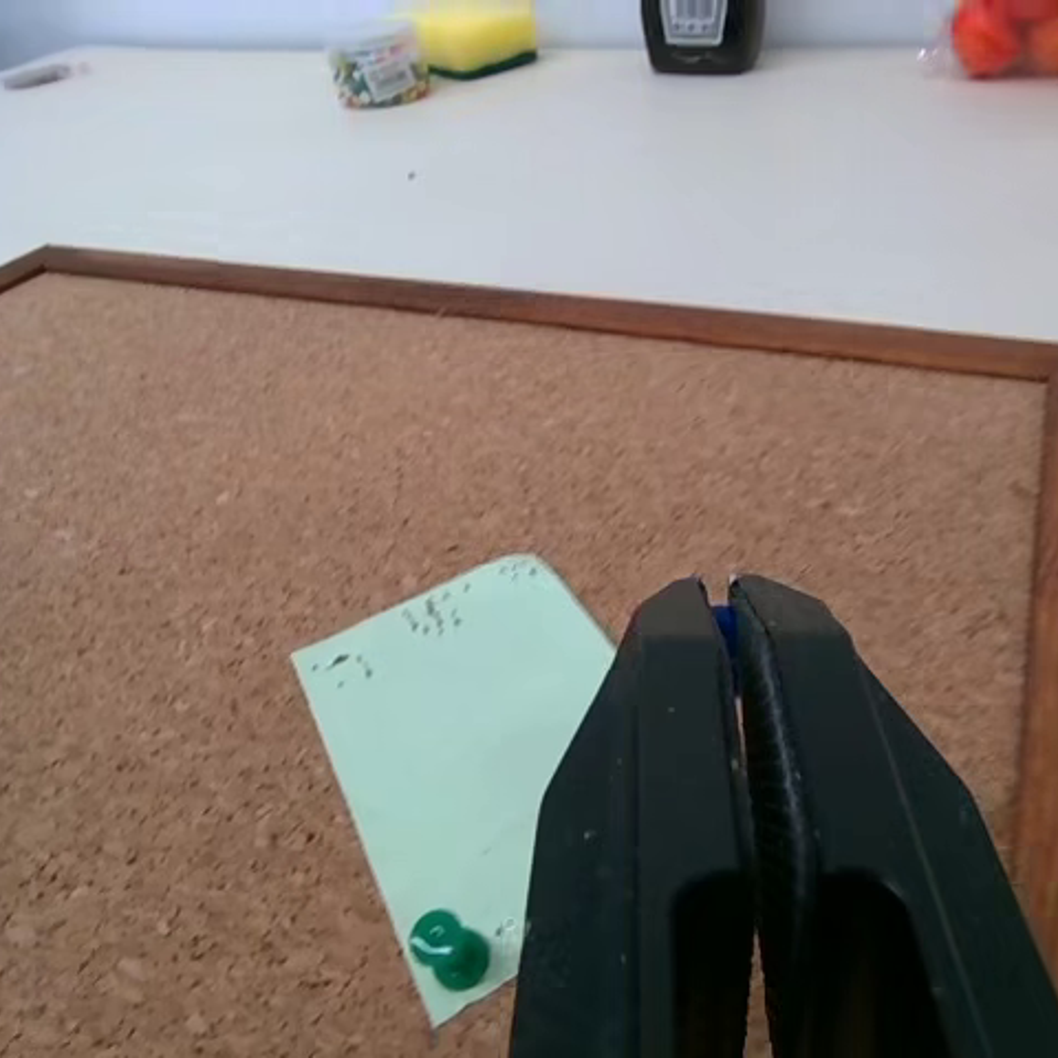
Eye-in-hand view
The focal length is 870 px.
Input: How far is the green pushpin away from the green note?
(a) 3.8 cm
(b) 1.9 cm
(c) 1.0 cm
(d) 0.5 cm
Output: (a)
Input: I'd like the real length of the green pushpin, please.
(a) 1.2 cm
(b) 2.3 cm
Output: (a)
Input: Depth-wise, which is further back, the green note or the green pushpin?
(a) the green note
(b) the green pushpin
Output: (a)
